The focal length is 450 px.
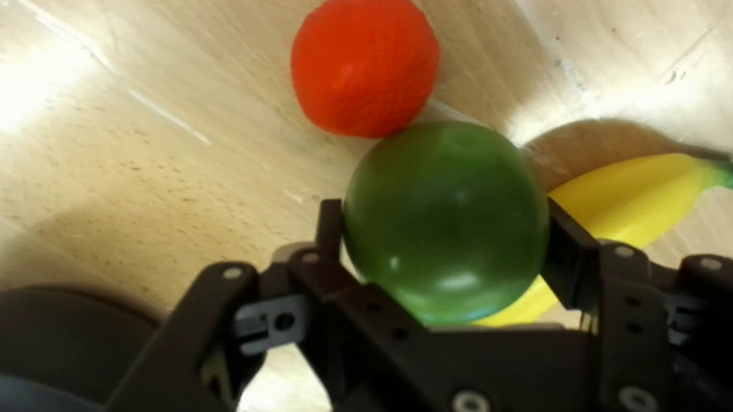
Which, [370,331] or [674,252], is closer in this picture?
[370,331]

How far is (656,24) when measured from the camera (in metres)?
0.14

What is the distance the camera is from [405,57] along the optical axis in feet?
0.42

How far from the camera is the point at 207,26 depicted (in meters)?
0.15

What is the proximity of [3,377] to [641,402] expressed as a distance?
21.1cm

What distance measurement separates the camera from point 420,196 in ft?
0.43

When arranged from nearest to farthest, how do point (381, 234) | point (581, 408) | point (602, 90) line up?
point (581, 408) < point (381, 234) < point (602, 90)

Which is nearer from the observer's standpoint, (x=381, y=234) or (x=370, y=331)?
(x=370, y=331)

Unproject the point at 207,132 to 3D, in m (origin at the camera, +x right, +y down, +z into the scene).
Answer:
(-0.062, -0.029, 0.174)

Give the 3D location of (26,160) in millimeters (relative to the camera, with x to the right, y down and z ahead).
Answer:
(-139, -19, 184)

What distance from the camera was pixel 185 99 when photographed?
6.55 inches

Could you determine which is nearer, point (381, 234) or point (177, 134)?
point (381, 234)

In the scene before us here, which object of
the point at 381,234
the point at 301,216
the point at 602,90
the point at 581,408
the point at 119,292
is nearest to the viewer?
the point at 581,408

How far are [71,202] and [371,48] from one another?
15.5 cm

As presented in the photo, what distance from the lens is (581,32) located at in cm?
14.7

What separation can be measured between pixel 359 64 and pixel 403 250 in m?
0.06

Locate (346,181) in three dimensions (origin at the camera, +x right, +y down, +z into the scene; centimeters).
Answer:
(-0.8, -1.0, 18.5)

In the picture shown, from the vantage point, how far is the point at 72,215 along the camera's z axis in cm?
20.0

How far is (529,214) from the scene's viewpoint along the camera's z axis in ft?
0.44

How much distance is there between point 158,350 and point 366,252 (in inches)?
2.71

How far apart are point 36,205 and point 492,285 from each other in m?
0.20

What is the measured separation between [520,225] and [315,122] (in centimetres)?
7.1

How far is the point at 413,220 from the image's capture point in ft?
0.43
